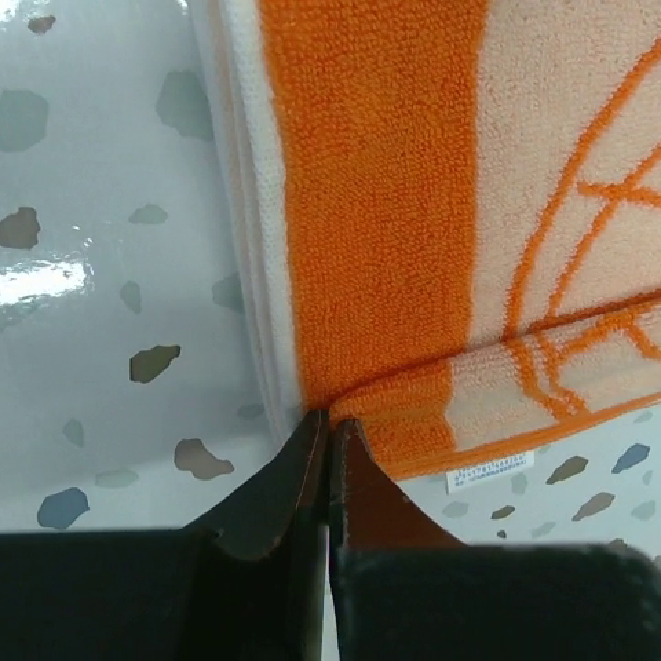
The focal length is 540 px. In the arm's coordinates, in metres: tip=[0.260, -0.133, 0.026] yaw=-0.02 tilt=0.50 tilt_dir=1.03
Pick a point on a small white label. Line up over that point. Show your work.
Small white label: at (464, 481)
Where the gripper would land: (331, 423)
Gap right in the picture ≈ 0.054 m
Gap up in the picture ≈ -0.048 m
Picture right, in the arm's axes = (cos(yaw), sin(yaw)) = (cos(-0.02), sin(-0.02)) = (1.000, -0.020)
Picture up, in the arm's axes = (-sin(yaw), cos(yaw)) = (0.020, 1.000)
Move = gap right · picture right + gap up · picture up = 0.054 · (1.000, -0.020) + (-0.048) · (0.020, 1.000) = (0.053, -0.049) m
Goal = tip + move = (0.260, -0.133) + (0.053, -0.049) = (0.313, -0.182) m
Distance to move = √(0.053² + (-0.049)²) = 0.072 m
Lined up before the move (within 0.02 m)? 0.072 ≥ 0.02, so no
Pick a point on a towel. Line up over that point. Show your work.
Towel: at (512, 212)
Where the gripper would land: (331, 423)
Gap right in the picture ≈ 0.050 m
Gap up in the picture ≈ 0.055 m
Picture right, in the arm's axes = (cos(yaw), sin(yaw)) = (cos(-0.02), sin(-0.02)) = (1.000, -0.020)
Picture up, in the arm's axes = (-sin(yaw), cos(yaw)) = (0.020, 1.000)
Move = gap right · picture right + gap up · picture up = 0.050 · (1.000, -0.020) + 0.055 · (0.020, 1.000) = (0.051, 0.054) m
Goal = tip + move = (0.260, -0.133) + (0.051, 0.054) = (0.311, -0.079) m
Distance to move = √(0.051² + 0.054²) = 0.074 m
Lined up before the move (within 0.02 m)? 0.074 ≥ 0.02, so no
